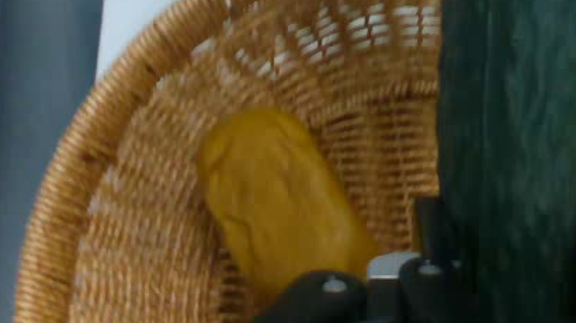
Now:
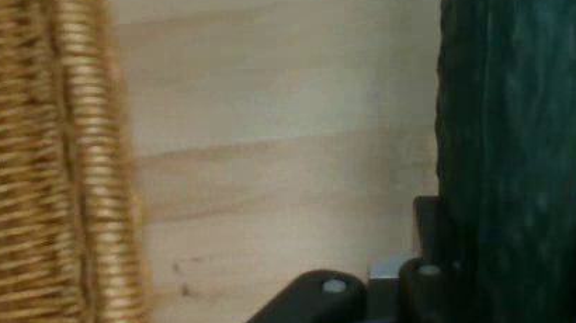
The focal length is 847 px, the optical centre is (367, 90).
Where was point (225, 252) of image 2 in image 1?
out of view
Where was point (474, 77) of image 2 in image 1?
moved
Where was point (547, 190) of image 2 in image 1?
moved
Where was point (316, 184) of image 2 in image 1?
out of view
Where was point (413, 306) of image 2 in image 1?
on the gripper
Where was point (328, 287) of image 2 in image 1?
on the gripper
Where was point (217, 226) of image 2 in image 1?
out of view
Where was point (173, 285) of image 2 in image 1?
out of view
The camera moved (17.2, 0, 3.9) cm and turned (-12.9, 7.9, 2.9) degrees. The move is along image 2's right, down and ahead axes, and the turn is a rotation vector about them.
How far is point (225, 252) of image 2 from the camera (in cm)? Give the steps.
Match in image 1: out of view, so can't triangulate
Estimated depth ≈ 29.0 cm
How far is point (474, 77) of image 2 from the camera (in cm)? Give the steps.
Match in image 1: it moved, so can't triangulate
Estimated depth ≈ 15.4 cm
